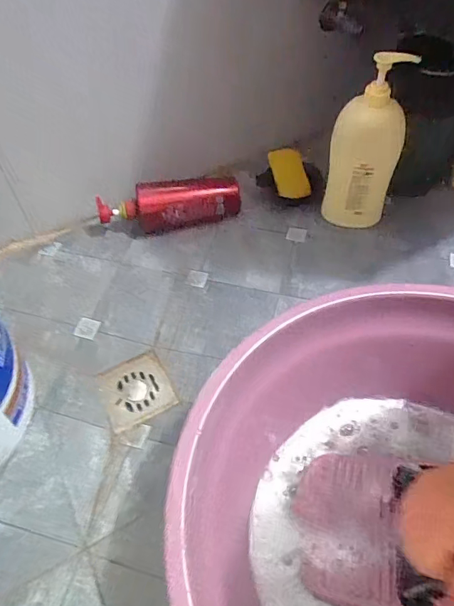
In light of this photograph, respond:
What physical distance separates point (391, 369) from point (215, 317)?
279 mm

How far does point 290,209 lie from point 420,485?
0.563 meters

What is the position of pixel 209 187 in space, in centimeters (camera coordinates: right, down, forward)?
(-3.3, -21.4, 82.5)

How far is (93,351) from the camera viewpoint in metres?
0.700

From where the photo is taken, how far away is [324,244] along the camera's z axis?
32.22 inches

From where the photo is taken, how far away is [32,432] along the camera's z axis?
615 millimetres

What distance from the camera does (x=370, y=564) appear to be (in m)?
0.452

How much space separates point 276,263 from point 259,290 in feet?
0.217

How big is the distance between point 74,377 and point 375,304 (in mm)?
446

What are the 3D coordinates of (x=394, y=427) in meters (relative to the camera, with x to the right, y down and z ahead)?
(0.213, 0.159, 0.568)

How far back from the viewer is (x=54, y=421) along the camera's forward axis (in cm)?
62.5

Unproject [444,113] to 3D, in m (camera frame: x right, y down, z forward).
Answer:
(0.373, -0.325, 0.762)

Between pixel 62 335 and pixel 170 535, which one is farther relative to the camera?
pixel 62 335

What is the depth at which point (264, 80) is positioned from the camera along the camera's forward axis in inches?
30.92

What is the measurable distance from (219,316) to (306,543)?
0.352 m

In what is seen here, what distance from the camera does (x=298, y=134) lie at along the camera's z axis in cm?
88.6

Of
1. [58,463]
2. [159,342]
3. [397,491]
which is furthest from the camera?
[159,342]

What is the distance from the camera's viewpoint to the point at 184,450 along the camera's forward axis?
0.426 metres

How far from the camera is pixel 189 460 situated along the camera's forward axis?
0.419 meters

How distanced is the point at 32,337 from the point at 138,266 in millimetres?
210

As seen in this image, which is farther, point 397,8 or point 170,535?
point 397,8

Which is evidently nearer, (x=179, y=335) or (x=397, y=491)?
(x=397, y=491)

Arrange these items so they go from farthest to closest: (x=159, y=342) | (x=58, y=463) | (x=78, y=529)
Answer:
1. (x=159, y=342)
2. (x=58, y=463)
3. (x=78, y=529)
